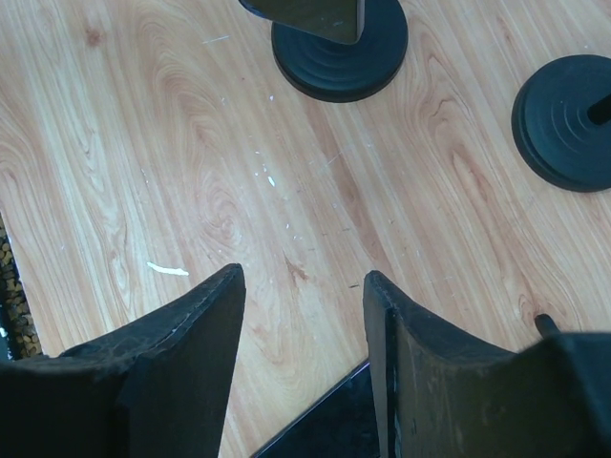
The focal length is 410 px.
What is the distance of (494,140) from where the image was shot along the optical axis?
328mm

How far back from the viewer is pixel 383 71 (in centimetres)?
32.3

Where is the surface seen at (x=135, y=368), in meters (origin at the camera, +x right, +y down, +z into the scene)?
(-0.026, 0.022, 0.064)

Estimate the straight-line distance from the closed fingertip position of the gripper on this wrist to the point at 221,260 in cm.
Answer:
18.6

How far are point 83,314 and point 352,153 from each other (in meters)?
0.246

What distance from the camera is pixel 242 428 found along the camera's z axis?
0.307 meters

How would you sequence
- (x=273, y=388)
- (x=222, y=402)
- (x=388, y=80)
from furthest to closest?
(x=388, y=80), (x=273, y=388), (x=222, y=402)

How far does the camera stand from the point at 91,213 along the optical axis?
0.332m

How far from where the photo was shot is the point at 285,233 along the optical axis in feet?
1.064

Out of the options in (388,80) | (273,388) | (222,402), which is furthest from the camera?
(388,80)

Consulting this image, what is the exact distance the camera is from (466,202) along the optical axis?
0.323 meters

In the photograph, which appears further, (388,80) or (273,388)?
(388,80)

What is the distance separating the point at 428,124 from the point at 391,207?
0.076m

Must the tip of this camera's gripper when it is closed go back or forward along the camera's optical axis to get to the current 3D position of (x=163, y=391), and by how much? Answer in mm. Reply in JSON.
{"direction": "back", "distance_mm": 74}

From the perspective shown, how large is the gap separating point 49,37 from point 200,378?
377 mm

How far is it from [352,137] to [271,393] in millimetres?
209

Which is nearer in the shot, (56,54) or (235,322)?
(235,322)

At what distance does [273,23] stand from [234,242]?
0.181m

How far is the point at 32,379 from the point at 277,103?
1.041 ft

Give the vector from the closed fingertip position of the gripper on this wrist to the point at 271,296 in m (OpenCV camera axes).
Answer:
(-0.025, 0.035, 0.169)

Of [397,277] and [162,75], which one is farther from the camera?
[162,75]

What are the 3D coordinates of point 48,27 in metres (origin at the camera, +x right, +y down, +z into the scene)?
(-0.220, -0.173, 0.354)

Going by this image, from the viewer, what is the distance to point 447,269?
1.039 ft

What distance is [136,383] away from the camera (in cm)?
6.4

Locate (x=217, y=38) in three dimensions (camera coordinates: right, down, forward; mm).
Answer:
(-75, -161, 347)

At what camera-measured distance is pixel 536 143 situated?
12.26 inches

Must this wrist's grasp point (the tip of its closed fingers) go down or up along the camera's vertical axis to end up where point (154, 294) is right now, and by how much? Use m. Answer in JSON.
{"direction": "down", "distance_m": 0.034}
